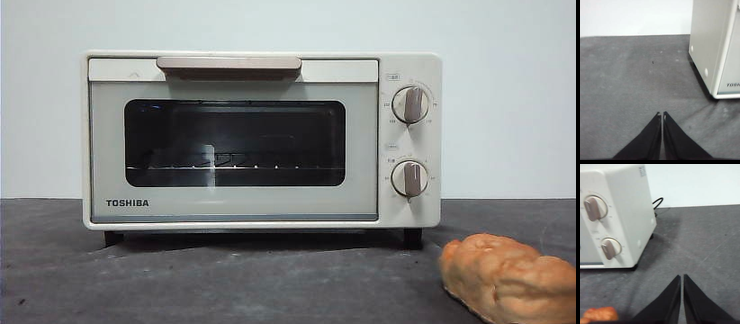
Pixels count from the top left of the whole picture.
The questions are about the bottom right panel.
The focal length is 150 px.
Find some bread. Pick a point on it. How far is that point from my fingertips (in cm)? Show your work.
Where the fingertips would meet: pixel (682, 279), depth ~ 12.3 cm
Bread: pixel (598, 316), depth ~ 20.7 cm
Forward = object depth - fingertip depth = 20.7 - 12.3 = 8.4 cm
Right of the fingertips ~ -11.5 cm
Down from the fingertips ~ 7.1 cm
Straight-line distance = sqrt(forward**2 + right**2 + down**2) = sqrt(8.4**2 + (-11.5)**2 + 7.1**2) = 15.9 cm
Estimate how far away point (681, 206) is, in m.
0.714
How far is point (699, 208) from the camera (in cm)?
67.7
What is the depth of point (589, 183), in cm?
22.3
